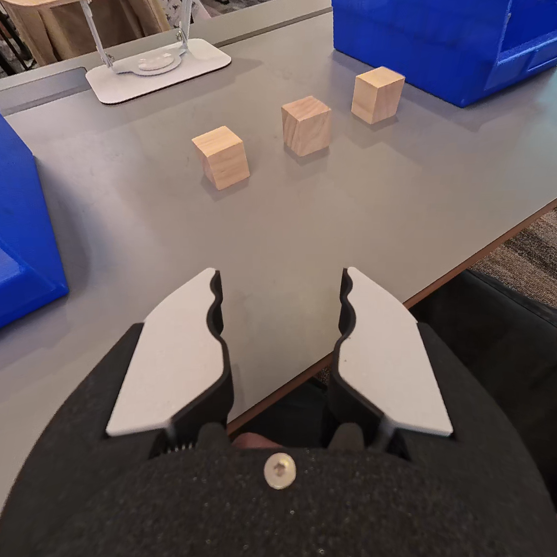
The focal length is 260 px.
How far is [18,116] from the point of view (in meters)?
0.424

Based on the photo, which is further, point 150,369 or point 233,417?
point 233,417

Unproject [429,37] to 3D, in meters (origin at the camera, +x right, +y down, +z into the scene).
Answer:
(0.177, -0.280, 0.316)

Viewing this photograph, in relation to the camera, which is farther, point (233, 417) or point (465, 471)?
point (233, 417)

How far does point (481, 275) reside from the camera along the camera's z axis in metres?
0.406

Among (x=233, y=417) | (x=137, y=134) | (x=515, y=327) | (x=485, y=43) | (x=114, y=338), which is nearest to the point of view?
(x=233, y=417)

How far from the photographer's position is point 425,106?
336 millimetres

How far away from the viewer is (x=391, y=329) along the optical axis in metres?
0.085

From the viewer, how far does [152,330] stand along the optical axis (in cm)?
8.6

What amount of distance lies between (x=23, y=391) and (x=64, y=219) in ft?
0.575

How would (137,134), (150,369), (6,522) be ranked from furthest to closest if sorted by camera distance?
(137,134)
(150,369)
(6,522)

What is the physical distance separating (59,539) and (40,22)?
1.759m

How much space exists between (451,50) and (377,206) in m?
0.221

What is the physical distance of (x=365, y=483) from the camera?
4.5 cm

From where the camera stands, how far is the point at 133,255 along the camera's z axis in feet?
0.795

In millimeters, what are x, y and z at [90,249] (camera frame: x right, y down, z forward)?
(-175, -25, 250)

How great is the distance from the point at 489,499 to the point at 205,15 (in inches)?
107.07

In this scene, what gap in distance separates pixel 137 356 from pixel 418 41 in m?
0.453

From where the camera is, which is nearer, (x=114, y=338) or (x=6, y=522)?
(x=6, y=522)

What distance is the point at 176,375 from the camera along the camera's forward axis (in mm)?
71

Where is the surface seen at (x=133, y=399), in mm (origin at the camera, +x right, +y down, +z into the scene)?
(-36, 31, 65)

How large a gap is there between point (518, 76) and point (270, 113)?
296mm

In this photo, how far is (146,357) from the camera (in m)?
0.077
